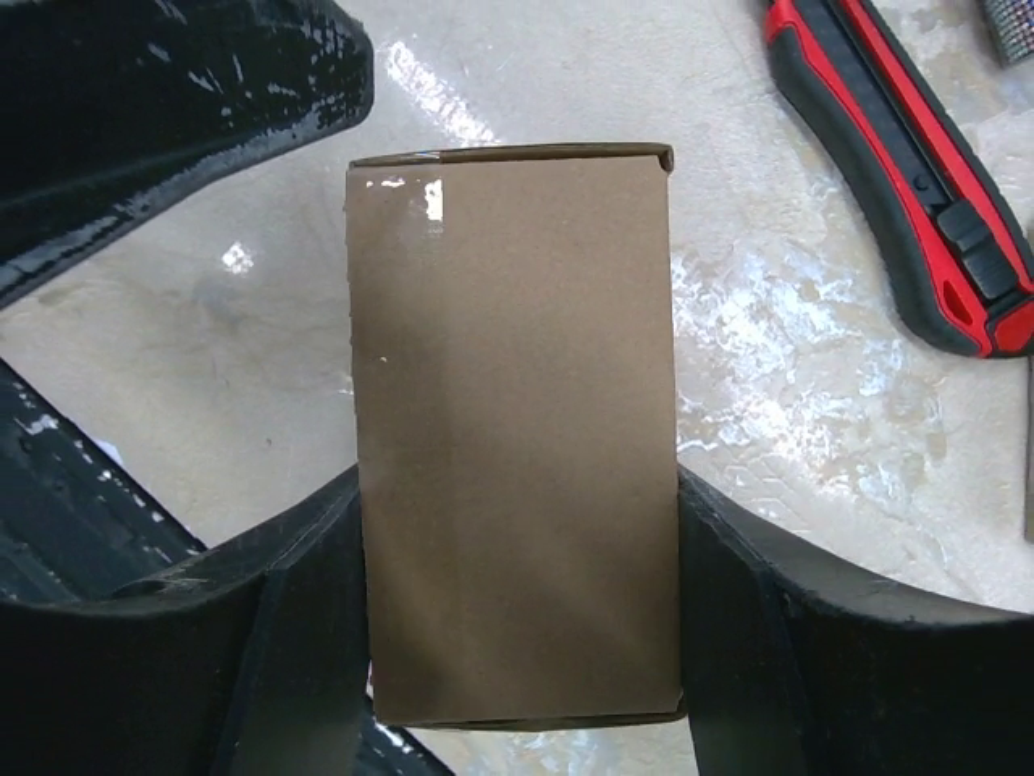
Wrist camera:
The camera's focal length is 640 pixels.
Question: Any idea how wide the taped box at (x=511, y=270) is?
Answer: around 5.9 cm

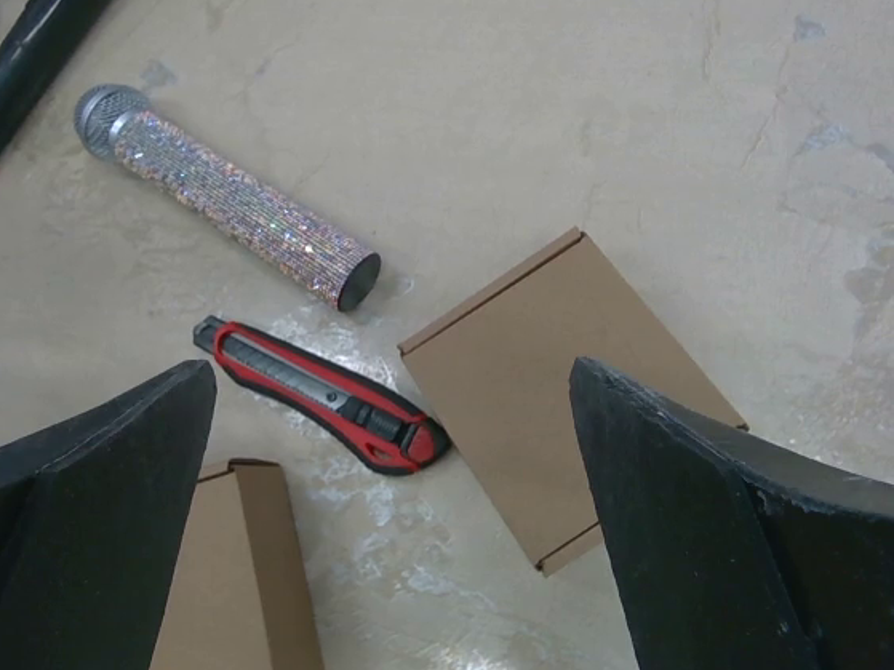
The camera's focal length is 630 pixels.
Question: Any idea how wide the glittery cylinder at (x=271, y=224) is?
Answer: around 3.3 cm

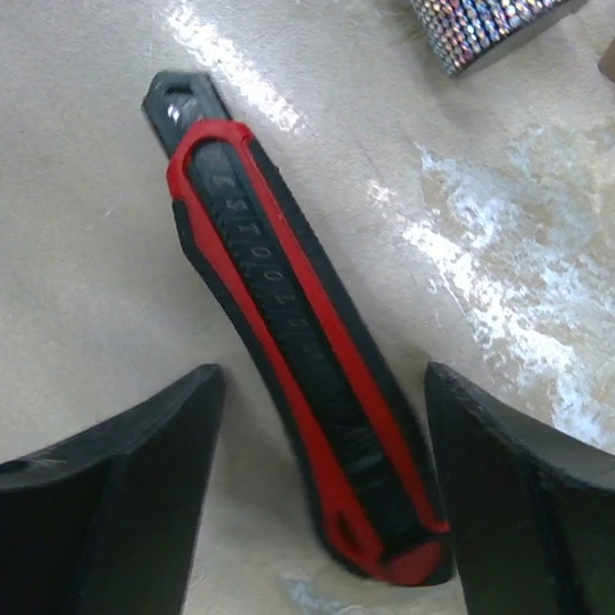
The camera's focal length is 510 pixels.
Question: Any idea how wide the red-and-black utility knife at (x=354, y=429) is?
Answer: around 3.1 cm

